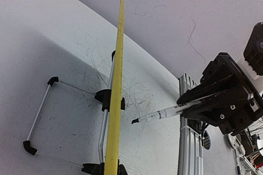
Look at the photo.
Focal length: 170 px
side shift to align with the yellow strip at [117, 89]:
4 mm to the right
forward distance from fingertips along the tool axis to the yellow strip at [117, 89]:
26 mm
